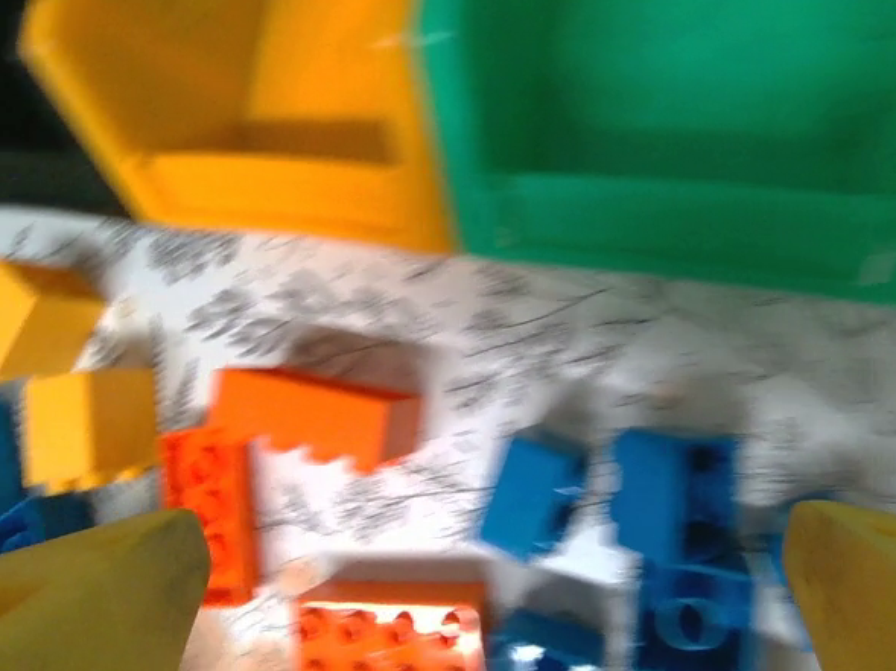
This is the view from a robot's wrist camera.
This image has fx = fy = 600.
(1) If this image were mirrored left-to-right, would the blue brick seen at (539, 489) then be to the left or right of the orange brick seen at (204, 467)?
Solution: Left.
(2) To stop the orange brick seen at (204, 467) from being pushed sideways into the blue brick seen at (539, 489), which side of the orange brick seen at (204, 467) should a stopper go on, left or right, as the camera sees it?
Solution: Right.
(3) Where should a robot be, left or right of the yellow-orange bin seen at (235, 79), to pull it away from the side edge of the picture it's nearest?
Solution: Right.
